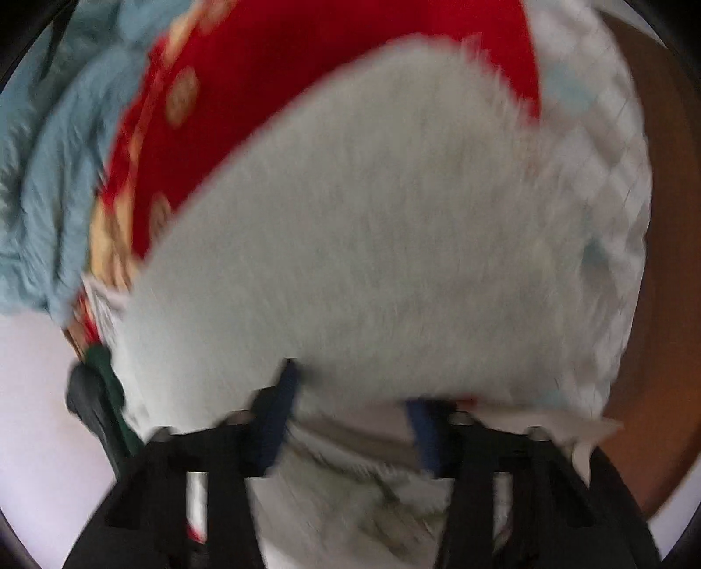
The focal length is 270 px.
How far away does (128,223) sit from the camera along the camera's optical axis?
0.542 ft

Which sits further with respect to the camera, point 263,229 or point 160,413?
point 160,413

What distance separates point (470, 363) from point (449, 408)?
2.1cm

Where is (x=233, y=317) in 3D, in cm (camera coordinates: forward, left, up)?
(13.4, 6.1, -1.1)

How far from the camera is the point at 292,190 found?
11.1 cm

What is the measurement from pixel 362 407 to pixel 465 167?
0.359 feet

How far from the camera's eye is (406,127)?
8.7 cm

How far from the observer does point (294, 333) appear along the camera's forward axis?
4.82 inches

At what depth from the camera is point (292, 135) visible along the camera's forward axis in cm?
10.5

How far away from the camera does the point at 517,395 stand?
0.279 ft

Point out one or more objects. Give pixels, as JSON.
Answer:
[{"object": "white quilted cover", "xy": [614, 184]}, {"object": "light blue blanket", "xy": [47, 174]}, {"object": "red blanket", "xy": [272, 88]}]

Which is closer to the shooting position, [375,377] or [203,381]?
[375,377]

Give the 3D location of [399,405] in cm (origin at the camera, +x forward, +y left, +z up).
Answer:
(10.8, -2.2, -4.7)

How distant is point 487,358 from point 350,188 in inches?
3.30

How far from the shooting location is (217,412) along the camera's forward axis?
14.7 centimetres

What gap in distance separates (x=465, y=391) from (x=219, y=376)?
132 millimetres

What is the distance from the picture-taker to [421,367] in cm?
9.9

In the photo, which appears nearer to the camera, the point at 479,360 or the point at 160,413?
the point at 479,360
